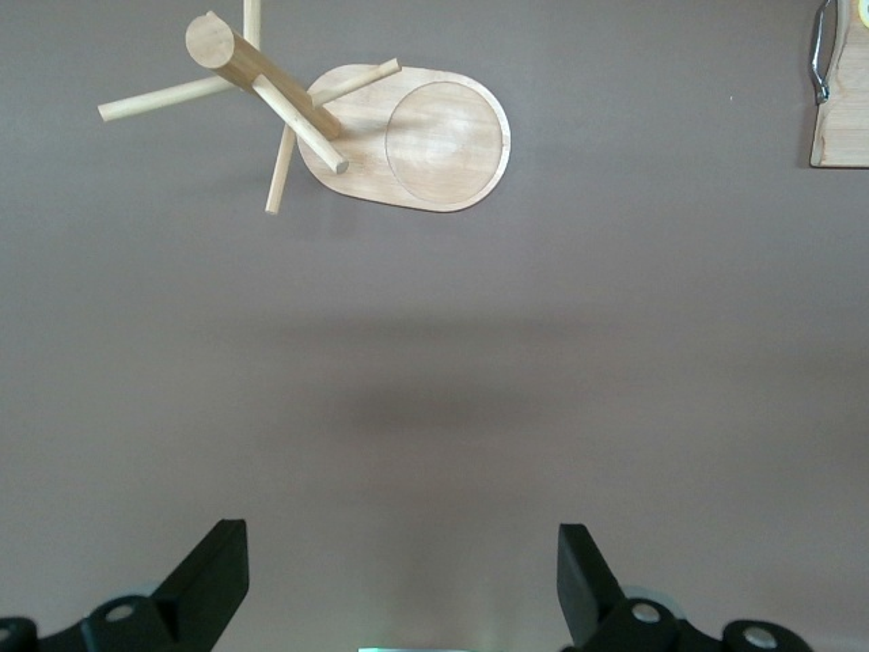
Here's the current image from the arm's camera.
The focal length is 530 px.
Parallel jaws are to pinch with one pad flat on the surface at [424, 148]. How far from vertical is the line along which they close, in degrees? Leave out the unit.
2

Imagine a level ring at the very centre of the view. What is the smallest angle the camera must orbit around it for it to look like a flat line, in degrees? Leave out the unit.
77

